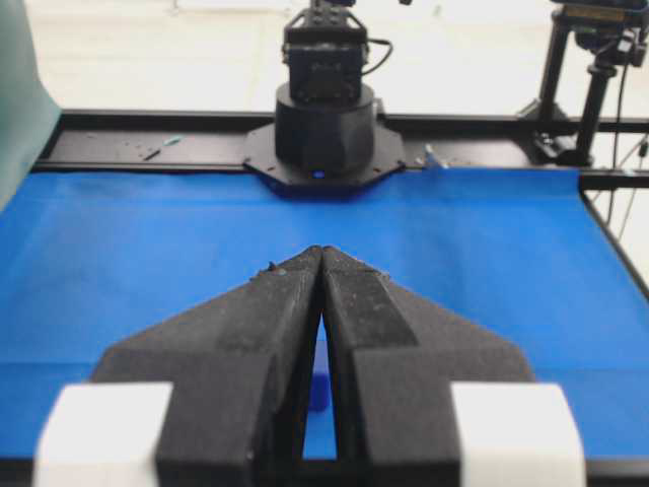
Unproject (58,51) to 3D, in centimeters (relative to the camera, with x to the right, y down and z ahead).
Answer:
(-124.0, -91.2, 312.2)

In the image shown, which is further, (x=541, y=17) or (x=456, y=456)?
(x=541, y=17)

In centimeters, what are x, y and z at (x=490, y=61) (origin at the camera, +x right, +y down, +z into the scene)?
(78.6, -79.0, 286.6)

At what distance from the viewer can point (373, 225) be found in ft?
2.39

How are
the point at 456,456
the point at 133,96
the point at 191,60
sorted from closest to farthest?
the point at 456,456
the point at 133,96
the point at 191,60

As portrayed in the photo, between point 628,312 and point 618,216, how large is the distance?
0.640ft

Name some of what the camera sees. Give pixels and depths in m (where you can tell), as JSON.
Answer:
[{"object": "block", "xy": [316, 380]}, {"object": "black frame rail", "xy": [133, 142], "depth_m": 0.912}]

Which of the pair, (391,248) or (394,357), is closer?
(394,357)

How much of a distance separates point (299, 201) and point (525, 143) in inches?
14.30

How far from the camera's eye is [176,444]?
0.232ft

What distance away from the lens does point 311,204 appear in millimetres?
762

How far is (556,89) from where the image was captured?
921mm

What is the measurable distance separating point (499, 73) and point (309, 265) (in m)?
2.80

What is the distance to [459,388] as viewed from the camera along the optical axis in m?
0.08

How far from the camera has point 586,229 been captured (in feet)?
2.38

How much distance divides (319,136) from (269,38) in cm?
271.8

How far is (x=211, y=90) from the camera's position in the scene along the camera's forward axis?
106.26 inches

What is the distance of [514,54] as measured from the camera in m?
2.95
